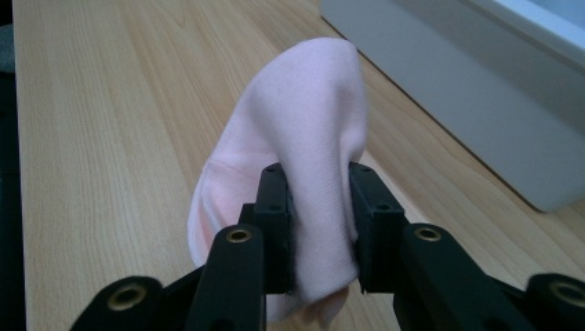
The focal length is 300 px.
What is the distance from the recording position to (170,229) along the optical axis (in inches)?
6.05

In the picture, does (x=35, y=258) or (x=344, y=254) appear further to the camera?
(x=35, y=258)

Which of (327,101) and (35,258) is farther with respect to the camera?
(35,258)

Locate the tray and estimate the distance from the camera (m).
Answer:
(484, 116), 0.153 m

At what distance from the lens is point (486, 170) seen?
0.172 metres

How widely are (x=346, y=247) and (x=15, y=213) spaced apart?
18.4cm

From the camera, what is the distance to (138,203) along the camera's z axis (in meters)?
0.162

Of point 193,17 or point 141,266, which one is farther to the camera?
point 193,17

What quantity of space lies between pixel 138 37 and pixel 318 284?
0.247m

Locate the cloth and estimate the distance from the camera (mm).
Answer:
[311,145], 86 mm

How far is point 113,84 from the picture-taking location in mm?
211

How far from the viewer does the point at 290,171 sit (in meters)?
0.088

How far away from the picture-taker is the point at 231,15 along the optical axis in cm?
25.5

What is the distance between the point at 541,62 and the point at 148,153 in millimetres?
198

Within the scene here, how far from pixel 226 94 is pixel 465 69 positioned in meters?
0.143

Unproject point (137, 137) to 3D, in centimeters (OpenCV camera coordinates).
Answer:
(-9.6, -1.8, 18.6)

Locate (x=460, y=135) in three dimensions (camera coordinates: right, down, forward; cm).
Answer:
(9.8, -1.8, 17.3)

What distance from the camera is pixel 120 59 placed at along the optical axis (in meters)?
0.225

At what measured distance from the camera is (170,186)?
167 millimetres
